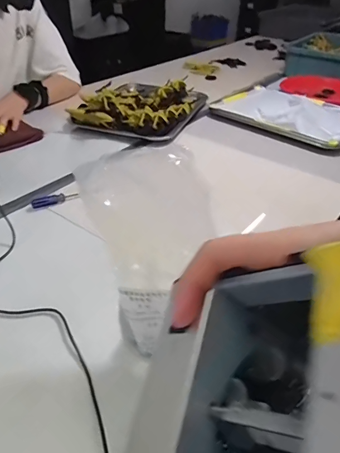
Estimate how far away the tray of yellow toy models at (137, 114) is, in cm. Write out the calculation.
Endpoints: (66, 111), (206, 101)
Real span ≈ 35.3 cm
Apparent span = √((206 − 66)² + (111 − 101)²) = 140 px
Focal length ≈ 360 px
Distance = focal length × real span / apparent span = 360 × 35.3 / 140 = 90.8 cm
